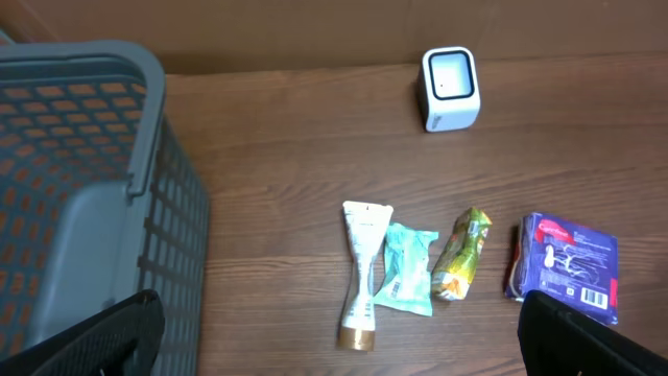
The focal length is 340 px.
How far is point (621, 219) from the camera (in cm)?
54.7
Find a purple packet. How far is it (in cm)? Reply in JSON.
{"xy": [565, 264], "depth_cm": 46.0}
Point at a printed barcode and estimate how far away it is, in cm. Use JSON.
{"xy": [595, 298], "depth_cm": 44.6}
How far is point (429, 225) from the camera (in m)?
0.55
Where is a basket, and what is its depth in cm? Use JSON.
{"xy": [105, 202], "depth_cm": 55.0}
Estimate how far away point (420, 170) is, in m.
0.59
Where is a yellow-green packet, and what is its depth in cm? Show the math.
Position in the image: (453, 272)
Edge pixels: (442, 299), (481, 211)
Apparent size = sqrt((481 - 442)^2 + (299 - 211)^2) = 96 px
True size ≈ 13.8 cm
Depth = focal length * true size / apparent size = 340 * 13.8 / 96 = 48.9 cm
